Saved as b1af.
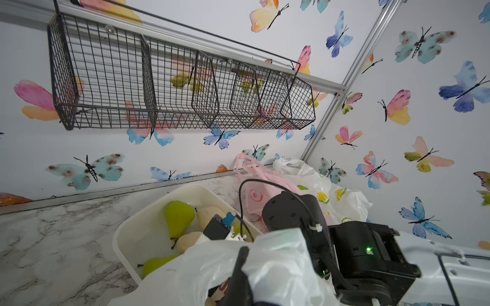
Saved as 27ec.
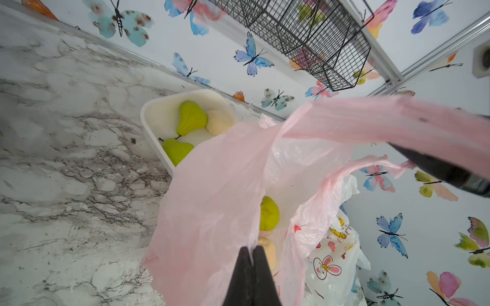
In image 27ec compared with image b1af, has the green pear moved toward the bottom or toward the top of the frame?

toward the top

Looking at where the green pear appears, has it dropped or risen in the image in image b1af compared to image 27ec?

dropped

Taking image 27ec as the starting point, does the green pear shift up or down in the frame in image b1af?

down

